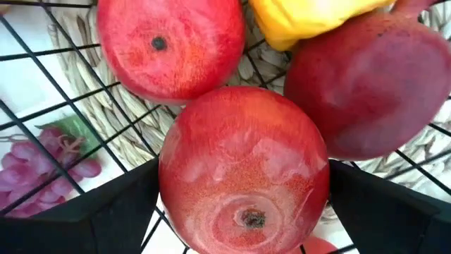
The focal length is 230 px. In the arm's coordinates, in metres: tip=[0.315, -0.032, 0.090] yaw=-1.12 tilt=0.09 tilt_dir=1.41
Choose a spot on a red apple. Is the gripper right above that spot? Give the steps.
Red apple: at (242, 169)
Spot straight below the gripper: (245, 167)
Gap right in the image ~ -0.002 m
Gap up in the image ~ 0.014 m
Image right, in the arm's axes = (cos(yaw), sin(yaw)) = (cos(-1.12), sin(-1.12)) = (0.436, -0.900)
Image up, in the arm's axes = (-sin(yaw), cos(yaw)) = (0.900, 0.436)
Move = gap right * image right + gap up * image up = -0.002 * (0.436, -0.900) + 0.014 * (0.900, 0.436) = (0.012, 0.008) m
Goal = tip + move = (0.315, -0.032) + (0.012, 0.008) = (0.327, -0.024) m
Length of the move = sqrt(0.012**2 + 0.008**2) = 0.014 m
Lined up (within 0.02 m)? 0.014 < 0.02, so yes
